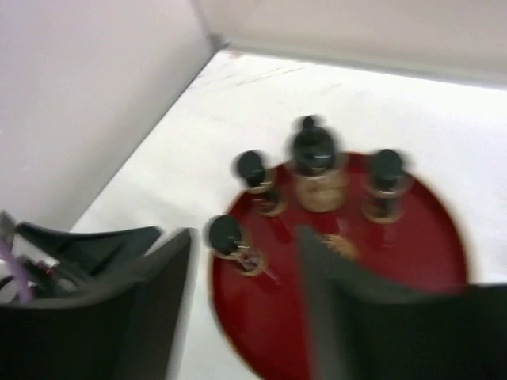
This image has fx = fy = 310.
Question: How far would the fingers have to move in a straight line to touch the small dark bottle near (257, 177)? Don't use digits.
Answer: Twenty-two centimetres.

